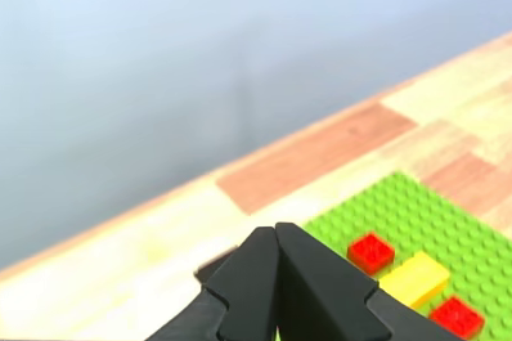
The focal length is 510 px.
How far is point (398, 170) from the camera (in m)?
0.604
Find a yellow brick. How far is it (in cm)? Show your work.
Pixel: (420, 277)
Endpoints: (403, 264), (428, 298)
Size in the image = √((428 − 403)² + (298 − 264)²) = 42 px
Physical size ≈ 3.7 cm
Distance = focal length × physical size / size in the image = 510 × 3.7 / 42 = 44.9 cm
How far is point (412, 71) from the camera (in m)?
1.598
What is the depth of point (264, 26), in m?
1.229
